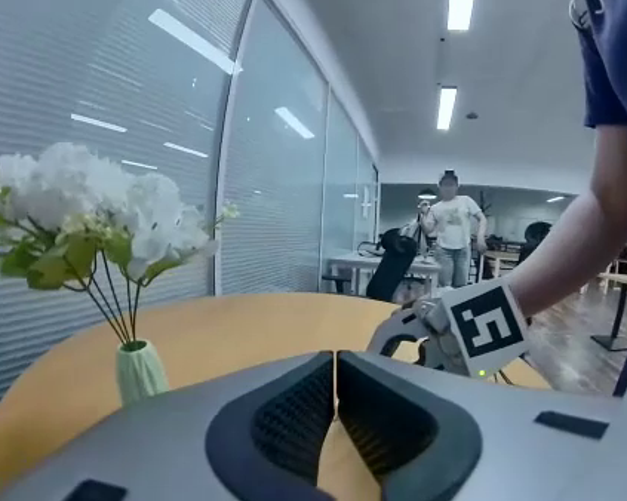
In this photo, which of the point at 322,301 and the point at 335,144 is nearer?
the point at 322,301

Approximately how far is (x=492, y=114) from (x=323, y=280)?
4714mm

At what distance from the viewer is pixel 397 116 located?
12.932 ft

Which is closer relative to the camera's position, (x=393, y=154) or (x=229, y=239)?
(x=229, y=239)

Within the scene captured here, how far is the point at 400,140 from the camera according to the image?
451.4cm

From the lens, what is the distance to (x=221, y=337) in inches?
19.58

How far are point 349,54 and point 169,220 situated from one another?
326.7cm

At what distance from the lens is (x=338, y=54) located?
1.927 m

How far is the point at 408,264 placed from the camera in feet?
4.436

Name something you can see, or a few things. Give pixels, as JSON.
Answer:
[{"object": "person", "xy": [457, 221]}]

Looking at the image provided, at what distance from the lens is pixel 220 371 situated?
1.198ft

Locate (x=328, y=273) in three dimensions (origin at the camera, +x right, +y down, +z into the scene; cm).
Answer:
(13.9, 22.0, 212.3)

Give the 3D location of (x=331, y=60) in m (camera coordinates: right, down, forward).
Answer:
(0.140, -1.858, 1.776)

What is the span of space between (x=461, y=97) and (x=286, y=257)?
4.273 m

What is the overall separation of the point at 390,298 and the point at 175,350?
133.9 centimetres

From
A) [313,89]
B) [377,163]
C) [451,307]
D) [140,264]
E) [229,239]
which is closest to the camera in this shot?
[140,264]

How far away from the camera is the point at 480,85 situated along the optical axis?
103.10 inches

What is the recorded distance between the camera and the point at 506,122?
327.8cm
